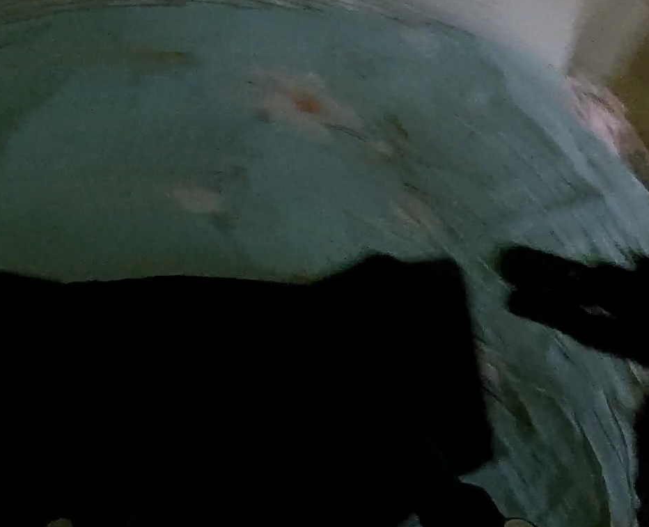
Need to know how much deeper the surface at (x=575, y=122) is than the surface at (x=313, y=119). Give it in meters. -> 0.292 meters
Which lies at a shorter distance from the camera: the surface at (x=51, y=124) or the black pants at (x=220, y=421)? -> the black pants at (x=220, y=421)
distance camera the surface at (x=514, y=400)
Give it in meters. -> 0.272 meters
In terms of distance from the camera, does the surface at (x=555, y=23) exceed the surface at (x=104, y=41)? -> yep
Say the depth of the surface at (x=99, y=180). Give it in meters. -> 0.264 meters
